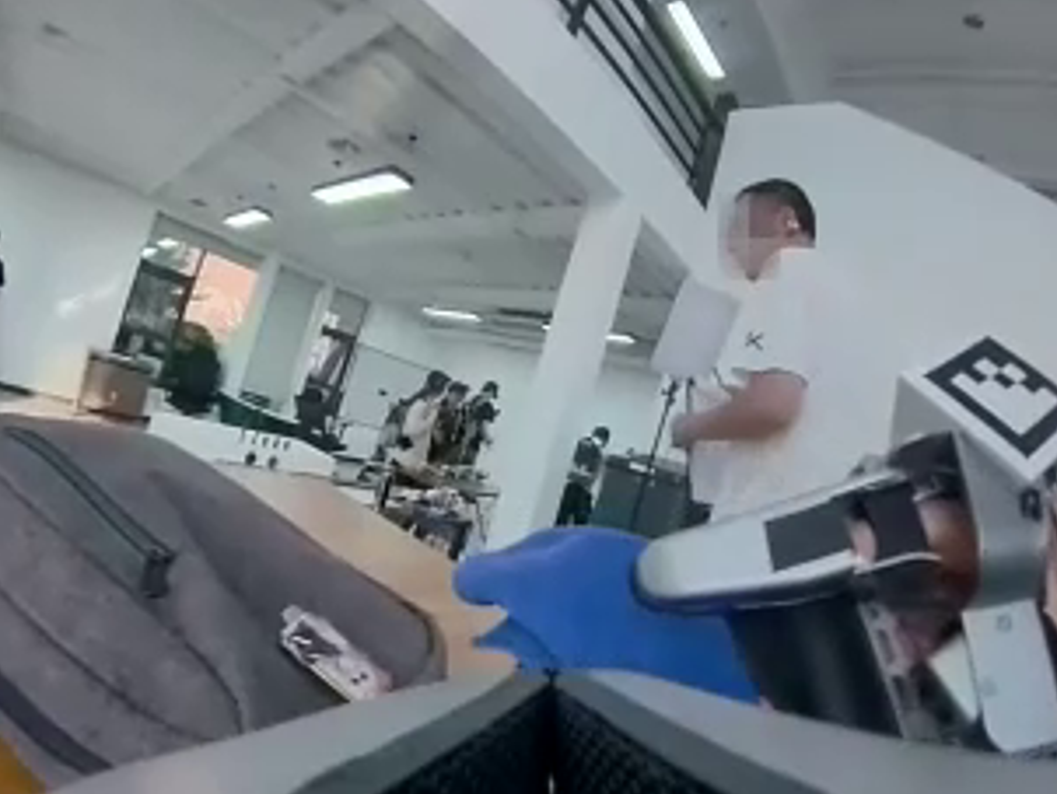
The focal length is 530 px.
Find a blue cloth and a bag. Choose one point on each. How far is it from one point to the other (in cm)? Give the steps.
Blue cloth: at (561, 585), depth ≈ 19.7 cm
Bag: at (103, 592), depth ≈ 20.5 cm
Difference across the image ≈ 22.0 cm
Depth difference = 20.5 − 19.7 = 0.8 cm
Total distance = √(difference across the image² + depth difference²) = √(22.0² + 0.8²) = 22.0 cm
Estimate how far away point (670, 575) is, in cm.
18.6
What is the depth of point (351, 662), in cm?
29.4
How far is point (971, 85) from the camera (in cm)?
315.4
